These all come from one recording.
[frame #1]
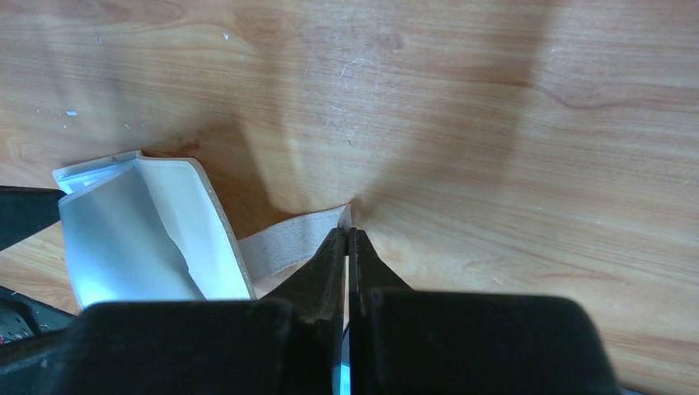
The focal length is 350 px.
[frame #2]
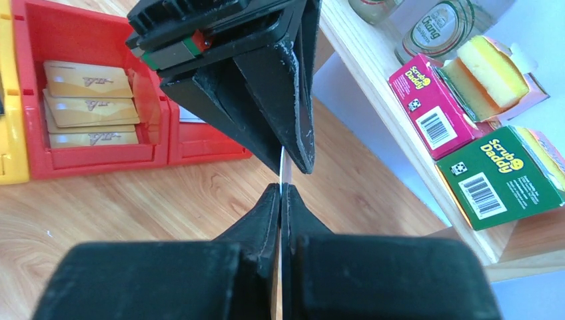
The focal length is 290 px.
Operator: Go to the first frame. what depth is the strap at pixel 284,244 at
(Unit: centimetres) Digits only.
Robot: 16.8
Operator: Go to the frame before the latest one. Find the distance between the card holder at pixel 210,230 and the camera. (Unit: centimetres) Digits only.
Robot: 15.8
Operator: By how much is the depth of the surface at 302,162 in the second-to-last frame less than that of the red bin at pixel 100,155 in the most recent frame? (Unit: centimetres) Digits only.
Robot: 13.3
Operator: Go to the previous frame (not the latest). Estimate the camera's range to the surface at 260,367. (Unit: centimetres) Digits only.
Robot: 3.0
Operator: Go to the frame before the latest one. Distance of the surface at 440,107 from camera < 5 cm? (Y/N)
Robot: N
